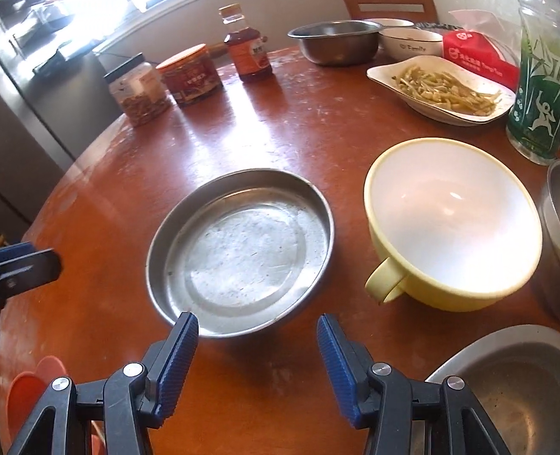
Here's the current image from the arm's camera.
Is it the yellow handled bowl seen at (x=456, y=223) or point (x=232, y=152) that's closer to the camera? The yellow handled bowl seen at (x=456, y=223)
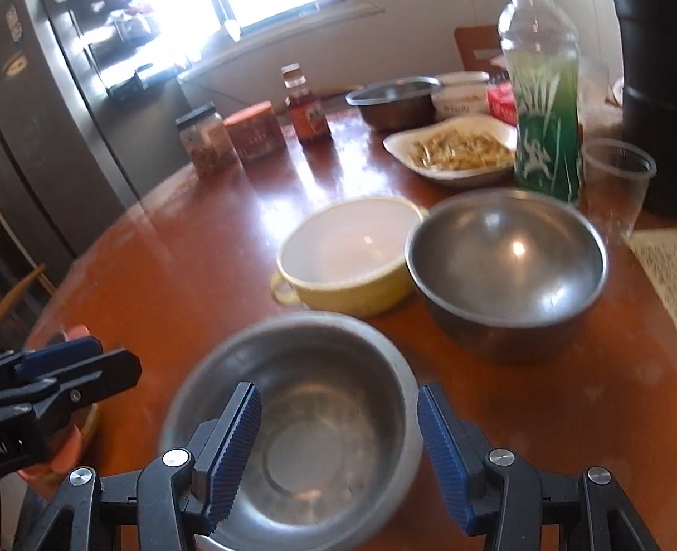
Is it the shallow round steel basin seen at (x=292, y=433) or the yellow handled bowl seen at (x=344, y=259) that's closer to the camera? The shallow round steel basin
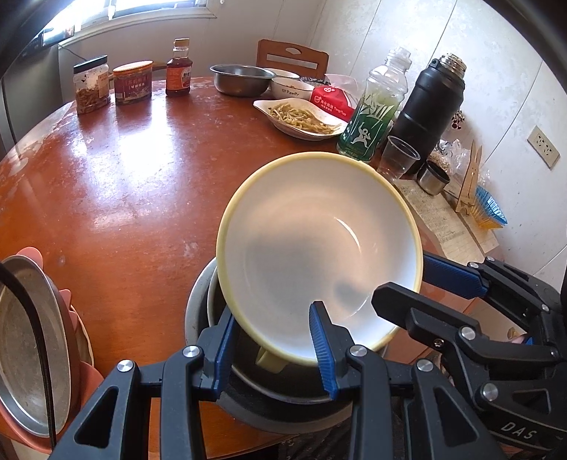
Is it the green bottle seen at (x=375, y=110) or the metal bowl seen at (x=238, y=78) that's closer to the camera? The green bottle
